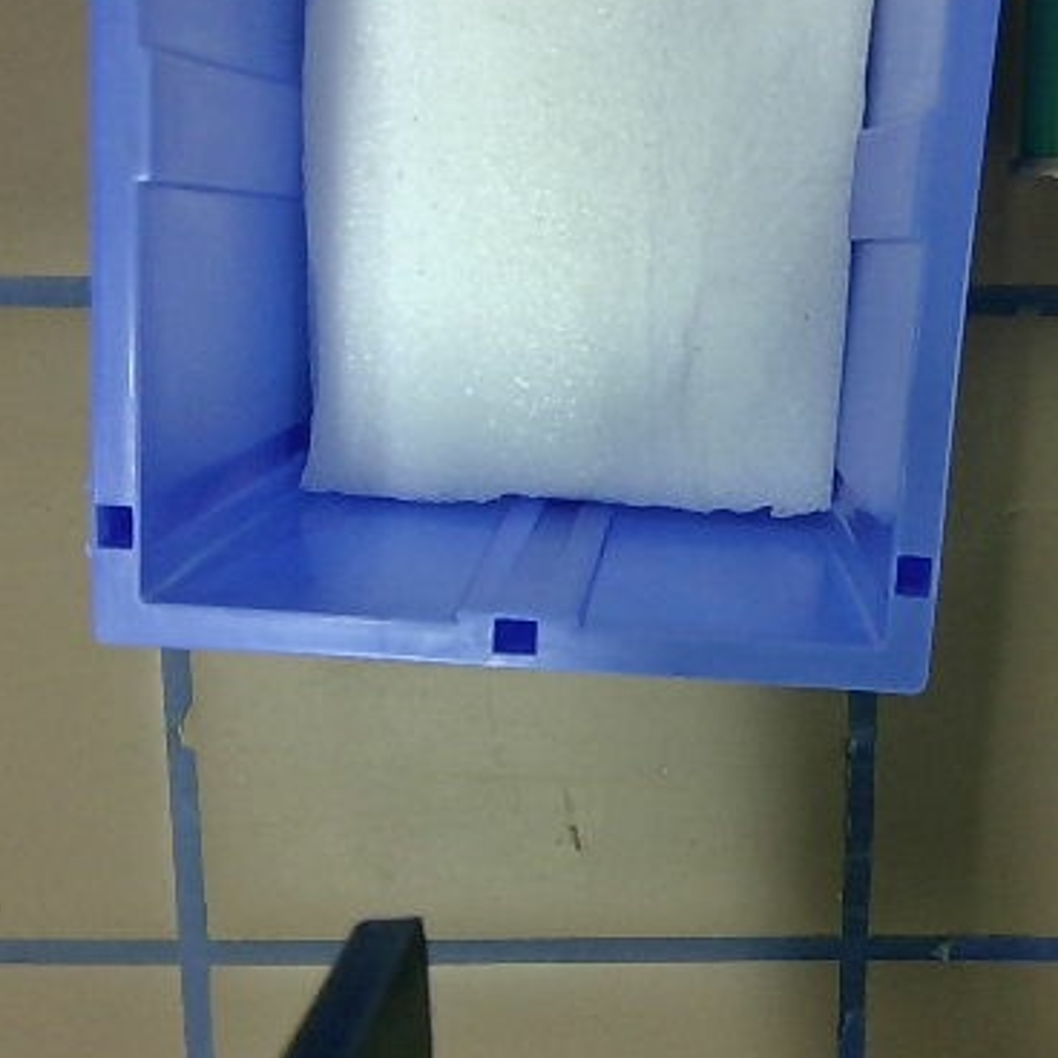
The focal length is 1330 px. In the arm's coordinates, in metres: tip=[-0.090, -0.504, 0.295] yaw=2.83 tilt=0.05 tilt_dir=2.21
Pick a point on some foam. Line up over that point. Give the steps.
Foam: at (587, 21)
Going straight down, the gripper lands at: (740, 570)
Error right in the picture ≈ -0.040 m
Error up in the picture ≈ 0.155 m
Picture right, in the arm's axes = (cos(yaw), sin(yaw)) = (cos(2.83), sin(2.83)) = (-0.952, 0.307)
Picture up, in the arm's axes = (-sin(yaw), cos(yaw)) = (-0.307, -0.952)
Move = error right · picture right + error up · picture up = -0.040 · (-0.952, 0.307) + 0.155 · (-0.307, -0.952) = (-0.010, -0.160) m
New position = tip + move = (-0.090, -0.504) + (-0.010, -0.160) = (-0.100, -0.664) m
Distance to move = √((-0.010)² + (-0.160)²) = 0.160 m
Lined up already (within 0.02 m)? 0.160 ≥ 0.02, so no
